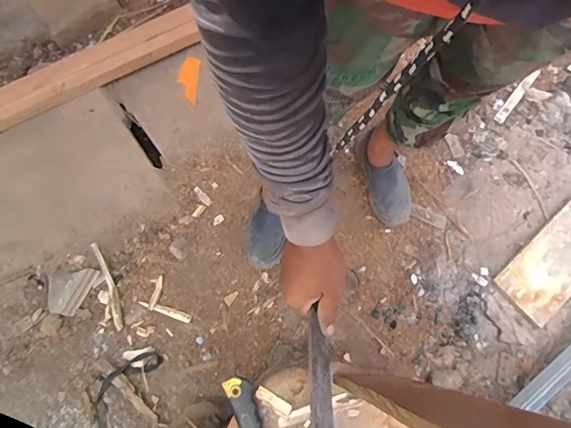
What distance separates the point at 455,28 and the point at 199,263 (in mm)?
1008

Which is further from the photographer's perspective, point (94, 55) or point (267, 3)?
point (94, 55)

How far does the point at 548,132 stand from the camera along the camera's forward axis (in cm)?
126.7

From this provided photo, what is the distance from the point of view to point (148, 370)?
3.508ft

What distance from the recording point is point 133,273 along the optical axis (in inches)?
46.30

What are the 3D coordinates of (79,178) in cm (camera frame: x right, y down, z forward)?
(-59.2, -10.3, 124.4)

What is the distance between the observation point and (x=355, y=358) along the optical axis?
1085 millimetres

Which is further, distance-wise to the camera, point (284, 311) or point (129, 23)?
point (129, 23)

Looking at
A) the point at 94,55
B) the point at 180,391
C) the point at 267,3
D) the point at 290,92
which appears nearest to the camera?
the point at 267,3

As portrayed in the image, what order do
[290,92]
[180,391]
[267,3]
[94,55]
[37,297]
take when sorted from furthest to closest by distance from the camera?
[94,55] > [37,297] > [180,391] > [290,92] > [267,3]

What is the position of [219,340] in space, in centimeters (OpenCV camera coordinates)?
(-16.7, 32.2, 110.0)

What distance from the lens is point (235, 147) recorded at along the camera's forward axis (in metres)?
1.293

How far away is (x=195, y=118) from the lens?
1361 mm

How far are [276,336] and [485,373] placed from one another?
53.1 centimetres

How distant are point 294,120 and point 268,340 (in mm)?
788

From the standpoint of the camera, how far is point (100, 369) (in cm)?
106.7

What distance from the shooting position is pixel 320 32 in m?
0.405

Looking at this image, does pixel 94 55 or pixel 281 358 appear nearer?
pixel 281 358

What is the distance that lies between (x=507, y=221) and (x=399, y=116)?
1.565 feet

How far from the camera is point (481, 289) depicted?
111.7cm

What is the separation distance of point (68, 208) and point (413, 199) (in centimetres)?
97.1

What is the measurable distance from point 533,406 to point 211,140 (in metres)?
1.061

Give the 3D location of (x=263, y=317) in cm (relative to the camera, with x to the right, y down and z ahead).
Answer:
(-5.7, 26.8, 111.1)
